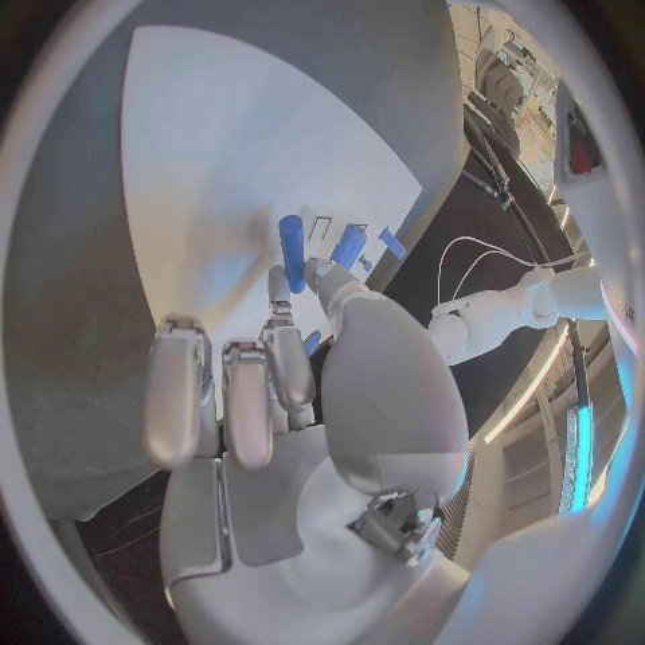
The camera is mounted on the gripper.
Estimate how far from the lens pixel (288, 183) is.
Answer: 0.103 m
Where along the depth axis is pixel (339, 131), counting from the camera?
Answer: 0.098 m
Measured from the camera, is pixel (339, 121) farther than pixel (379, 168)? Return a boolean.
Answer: false
